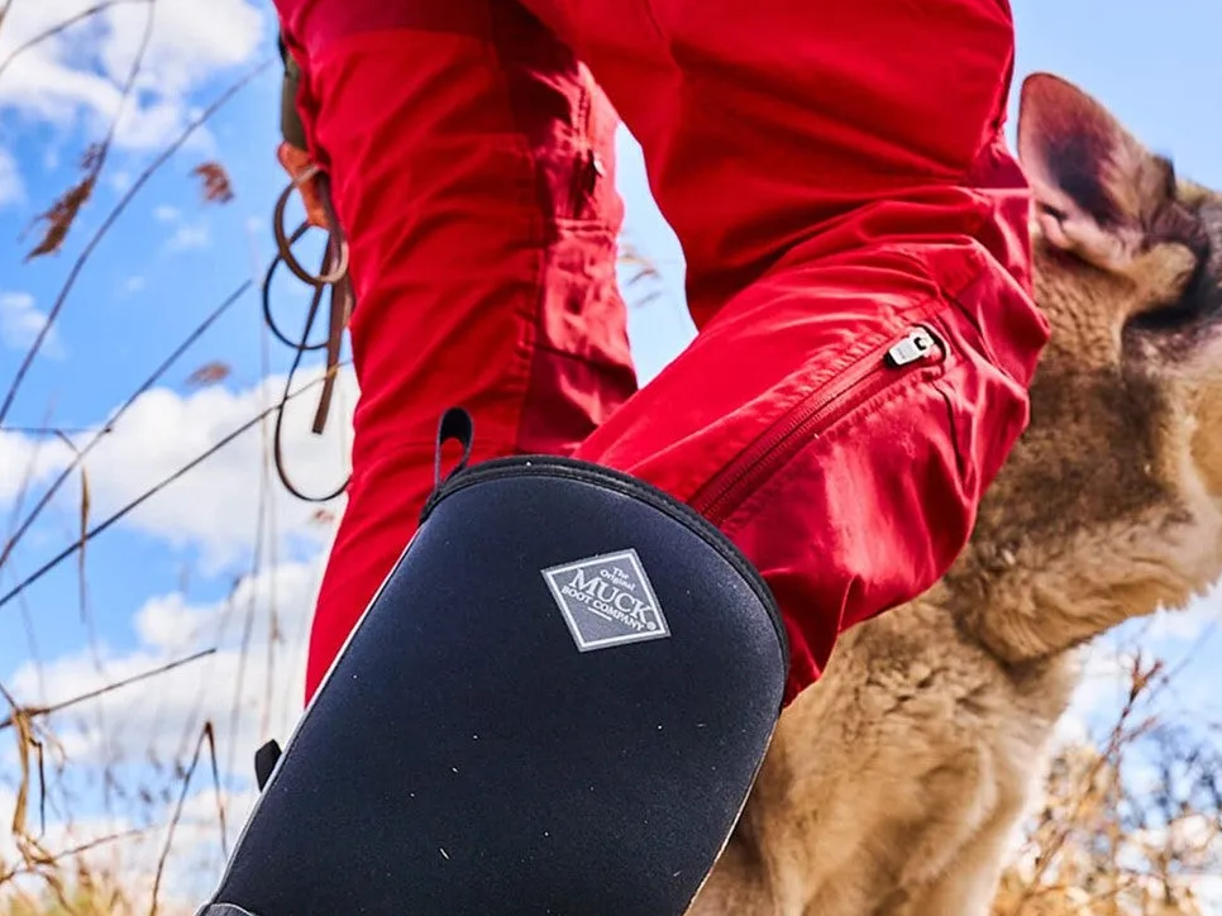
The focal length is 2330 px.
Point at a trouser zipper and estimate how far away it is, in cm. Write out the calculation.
Position in the image: (816, 416)
Opposite edges: (696, 509), (935, 328)
Apparent size = √((935 − 696)² + (509 − 328)²) = 300 px
Actual size ≈ 11.0 cm
Depth = focal length × actual size / apparent size = 2330 × 11.0 / 300 = 85.4 cm
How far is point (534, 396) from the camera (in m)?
1.18
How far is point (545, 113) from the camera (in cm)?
117.6
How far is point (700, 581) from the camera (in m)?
0.82
